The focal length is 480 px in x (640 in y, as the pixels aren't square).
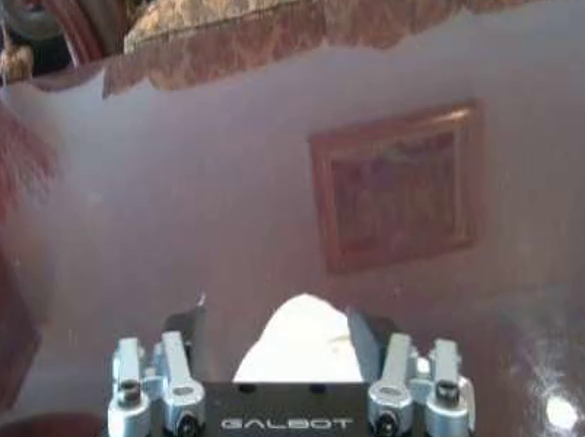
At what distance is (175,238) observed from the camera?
41.0 cm

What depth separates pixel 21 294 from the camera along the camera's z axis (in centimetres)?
39.5

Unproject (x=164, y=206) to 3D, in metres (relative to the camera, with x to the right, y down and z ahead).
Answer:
(-0.125, -0.009, 0.450)

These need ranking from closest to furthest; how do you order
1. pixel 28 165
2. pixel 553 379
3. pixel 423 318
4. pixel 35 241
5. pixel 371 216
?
1. pixel 553 379
2. pixel 423 318
3. pixel 371 216
4. pixel 35 241
5. pixel 28 165

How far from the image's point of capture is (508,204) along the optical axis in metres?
0.367

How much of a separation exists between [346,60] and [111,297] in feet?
1.222

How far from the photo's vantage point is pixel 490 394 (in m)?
0.267

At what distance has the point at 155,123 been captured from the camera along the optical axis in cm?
58.9

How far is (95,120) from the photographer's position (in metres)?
0.632

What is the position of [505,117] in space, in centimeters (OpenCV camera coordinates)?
(19.3, -7.1, 44.7)

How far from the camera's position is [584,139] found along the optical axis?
40.4 cm

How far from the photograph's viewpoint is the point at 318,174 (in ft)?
1.443

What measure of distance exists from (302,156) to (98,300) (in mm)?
214

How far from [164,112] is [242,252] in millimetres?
284

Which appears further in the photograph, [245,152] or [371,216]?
[245,152]

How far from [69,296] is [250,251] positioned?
6.07 inches

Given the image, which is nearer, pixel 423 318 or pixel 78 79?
pixel 423 318

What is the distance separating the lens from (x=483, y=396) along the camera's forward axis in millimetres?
267

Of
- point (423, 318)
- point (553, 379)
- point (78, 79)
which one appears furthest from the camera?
point (78, 79)

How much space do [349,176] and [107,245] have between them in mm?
225

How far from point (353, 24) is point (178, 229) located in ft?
1.310

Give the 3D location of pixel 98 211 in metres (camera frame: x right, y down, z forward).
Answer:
(-0.197, -0.005, 0.464)

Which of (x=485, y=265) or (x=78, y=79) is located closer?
(x=485, y=265)
